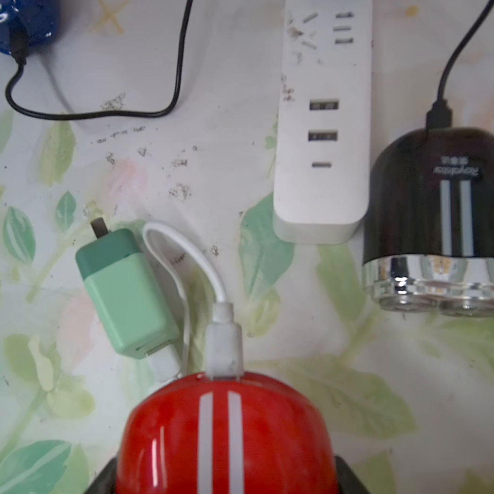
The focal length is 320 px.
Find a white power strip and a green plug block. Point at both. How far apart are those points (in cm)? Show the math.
White power strip: at (321, 191), depth ≈ 13.7 cm
Green plug block: at (118, 279), depth ≈ 14.5 cm
Gap across the image ≈ 9.6 cm
Depth gap = 14.5 - 13.7 = 0.8 cm
Straight-line distance = √(gap across the image² + depth gap²) = √(9.6² + 0.8²) = 9.6 cm
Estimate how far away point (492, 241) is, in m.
0.117
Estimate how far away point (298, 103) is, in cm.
14.4
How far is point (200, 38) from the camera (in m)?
0.188
